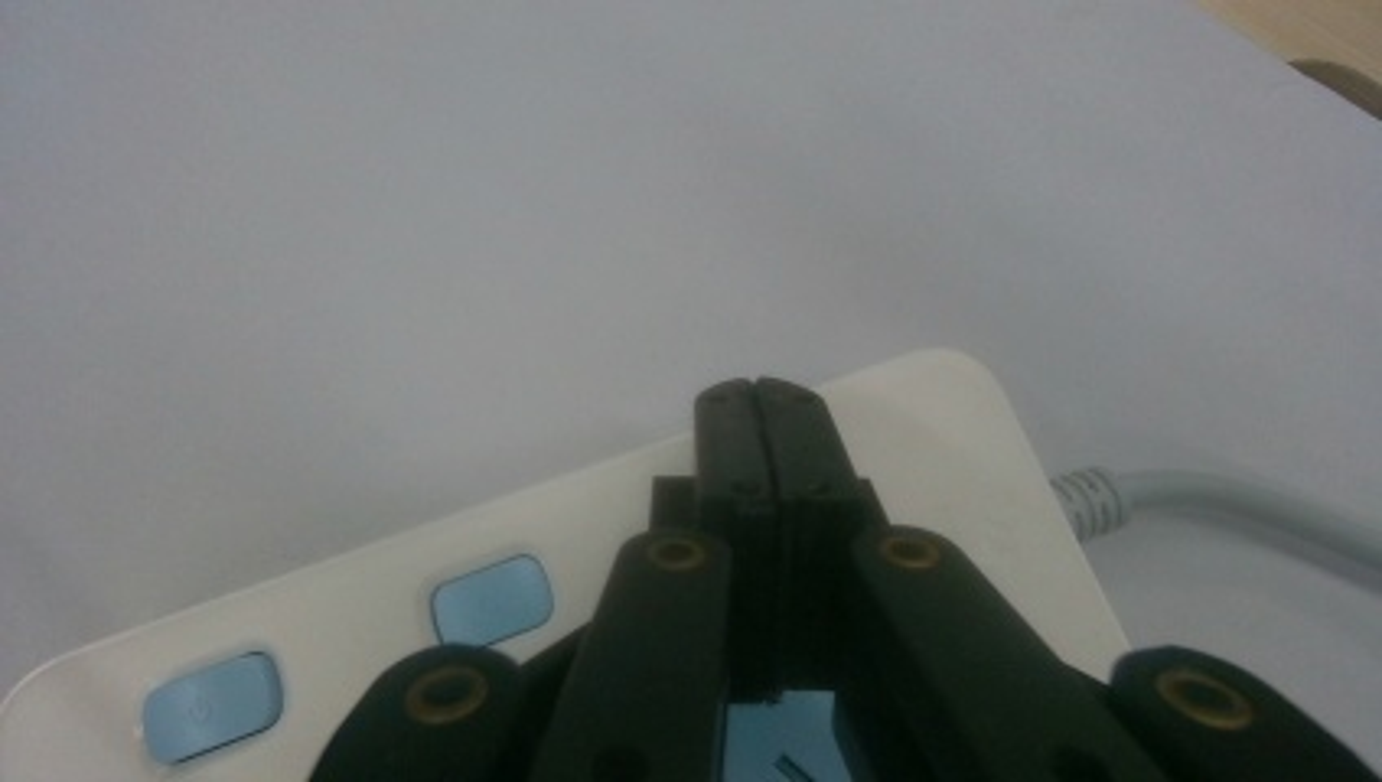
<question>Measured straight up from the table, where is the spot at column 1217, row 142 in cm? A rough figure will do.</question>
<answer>It's 0 centimetres up.</answer>
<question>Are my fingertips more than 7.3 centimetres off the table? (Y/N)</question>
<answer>N</answer>
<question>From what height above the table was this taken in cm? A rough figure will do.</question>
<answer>The camera is at 15 centimetres.</answer>
